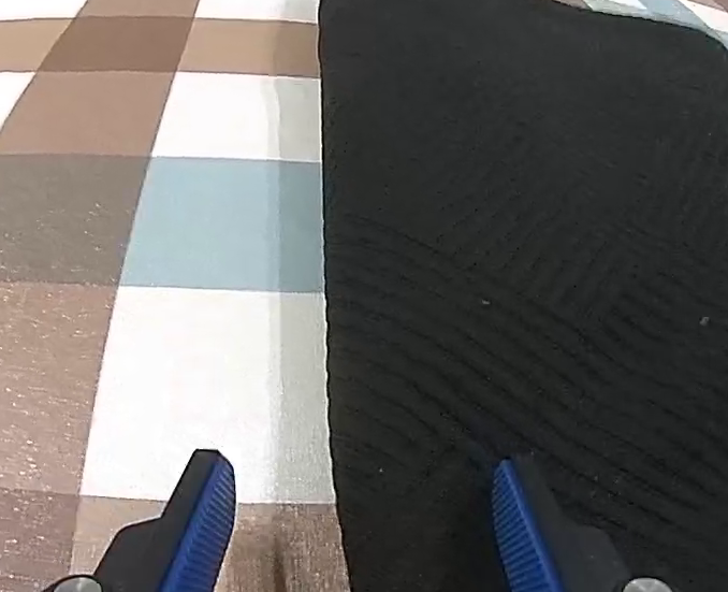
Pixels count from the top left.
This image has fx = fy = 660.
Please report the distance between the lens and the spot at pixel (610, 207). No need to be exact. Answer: roughly 22 cm
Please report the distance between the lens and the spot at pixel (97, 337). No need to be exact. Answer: roughly 18 cm
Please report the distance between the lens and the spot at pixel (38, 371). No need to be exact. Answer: roughly 17 cm
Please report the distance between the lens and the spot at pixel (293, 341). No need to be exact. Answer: roughly 19 cm
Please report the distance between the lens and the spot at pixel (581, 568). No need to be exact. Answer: roughly 8 cm
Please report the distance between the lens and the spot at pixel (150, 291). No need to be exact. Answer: roughly 20 cm
